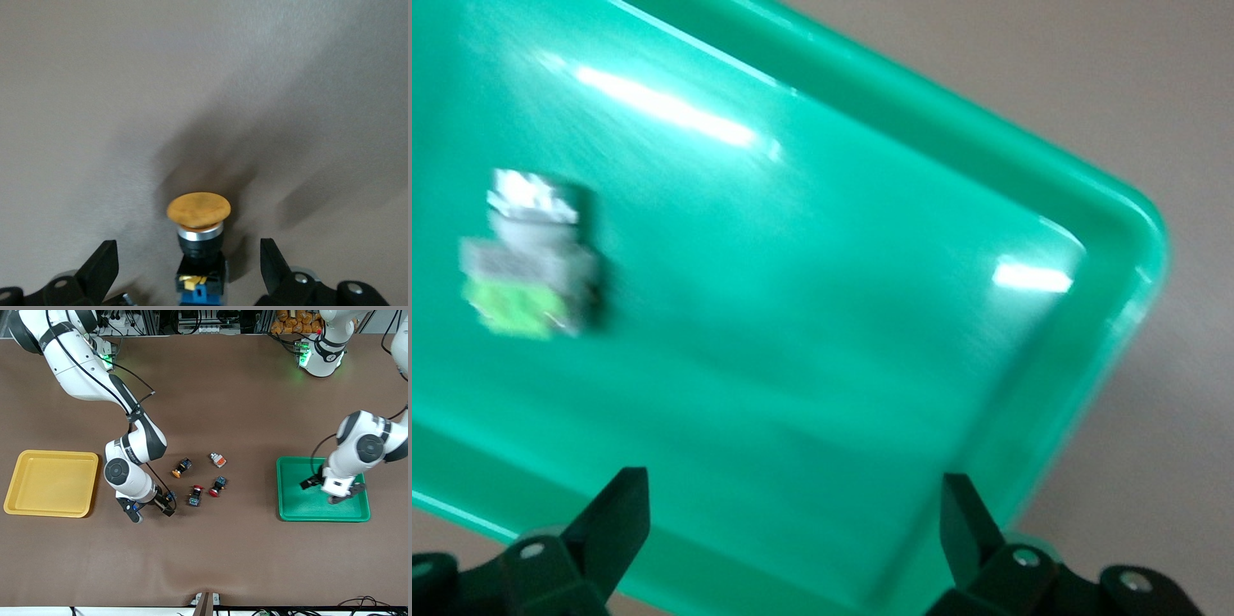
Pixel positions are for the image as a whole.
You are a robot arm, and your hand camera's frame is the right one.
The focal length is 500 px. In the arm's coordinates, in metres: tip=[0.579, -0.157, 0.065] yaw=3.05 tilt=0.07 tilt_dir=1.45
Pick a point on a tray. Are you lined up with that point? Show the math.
Tray: pixel (1091, 217)
Spot straight below the gripper: (805, 422)
Error right in the picture ≈ 0.119 m
Error up in the picture ≈ 0.092 m
Picture right, in the arm's axes = (cos(yaw), sin(yaw)) = (cos(3.05), sin(3.05)) = (-0.996, 0.091)
Picture up, in the arm's axes = (-sin(yaw), cos(yaw)) = (-0.091, -0.996)
Move = error right × picture right + error up × picture up = 0.119 × (-0.996, 0.091) + 0.092 × (-0.091, -0.996) = (-0.127, -0.081) m
New position = tip + move = (0.579, -0.157) + (-0.127, -0.081) = (0.452, -0.238) m
Length of the move = √((-0.127)² + (-0.081)²) = 0.151 m
Lined up (within 0.02 m)? 0.151 ≥ 0.02, so no
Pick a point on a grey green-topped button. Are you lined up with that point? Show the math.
Grey green-topped button: pixel (529, 258)
Spot straight below the gripper: (805, 422)
Error right in the picture ≈ -0.103 m
Error up in the picture ≈ 0.080 m
Picture right, in the arm's axes = (cos(yaw), sin(yaw)) = (cos(3.05), sin(3.05)) = (-0.996, 0.091)
Picture up, in the arm's axes = (-sin(yaw), cos(yaw)) = (-0.091, -0.996)
Move = error right × picture right + error up × picture up = -0.103 × (-0.996, 0.091) + 0.080 × (-0.091, -0.996) = (0.095, -0.089) m
New position = tip + move = (0.579, -0.157) + (0.095, -0.089) = (0.674, -0.246) m
Length of the move = √(0.095² + (-0.089)²) = 0.130 m
Lined up (within 0.02 m)? 0.130 ≥ 0.02, so no
